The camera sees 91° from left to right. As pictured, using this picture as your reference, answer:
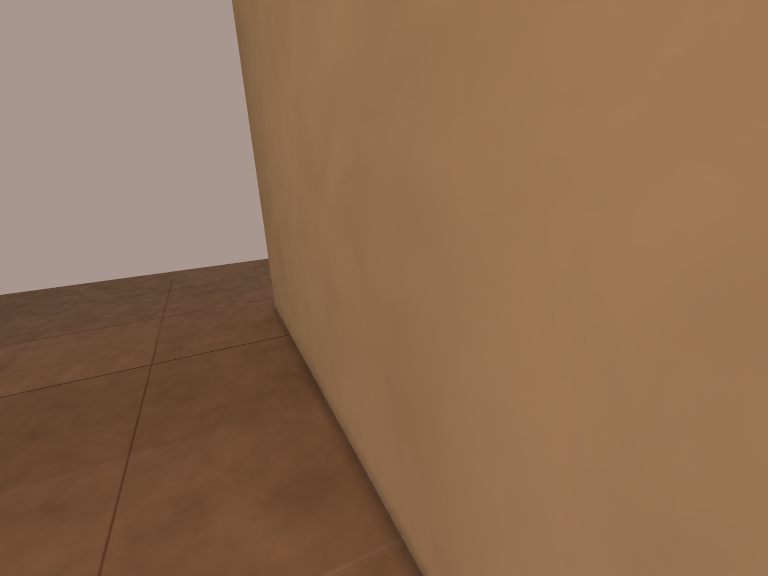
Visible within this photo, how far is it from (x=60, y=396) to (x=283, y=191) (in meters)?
1.053

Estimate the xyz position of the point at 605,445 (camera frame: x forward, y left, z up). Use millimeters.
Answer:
(289, -170, -121)

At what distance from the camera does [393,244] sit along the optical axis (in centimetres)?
56.9

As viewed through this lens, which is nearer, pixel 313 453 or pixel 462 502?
pixel 462 502

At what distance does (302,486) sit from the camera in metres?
0.899

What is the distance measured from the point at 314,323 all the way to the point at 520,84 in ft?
3.239

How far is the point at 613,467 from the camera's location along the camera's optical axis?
285mm

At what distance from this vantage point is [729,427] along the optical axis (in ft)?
0.696

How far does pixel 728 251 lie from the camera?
19.9cm

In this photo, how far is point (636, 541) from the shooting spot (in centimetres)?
27.8

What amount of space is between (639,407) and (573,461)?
0.091 m

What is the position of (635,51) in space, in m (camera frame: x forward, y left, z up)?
(0.223, -0.149, 0.140)

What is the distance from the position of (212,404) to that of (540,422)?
1154mm

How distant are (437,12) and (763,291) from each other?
14.48 inches

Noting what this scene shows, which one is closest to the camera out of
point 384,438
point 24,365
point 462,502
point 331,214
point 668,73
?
point 668,73

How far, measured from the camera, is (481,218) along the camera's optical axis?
375mm

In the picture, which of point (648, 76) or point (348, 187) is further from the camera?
point (348, 187)

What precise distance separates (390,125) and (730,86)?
0.385m

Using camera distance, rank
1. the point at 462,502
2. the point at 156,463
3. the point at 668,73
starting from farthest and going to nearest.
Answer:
the point at 156,463
the point at 462,502
the point at 668,73

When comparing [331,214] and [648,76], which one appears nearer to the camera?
[648,76]

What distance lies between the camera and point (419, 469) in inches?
24.61

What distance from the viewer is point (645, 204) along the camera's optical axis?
0.233 meters

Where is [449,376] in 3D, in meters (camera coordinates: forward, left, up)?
(0.484, -0.084, -0.114)
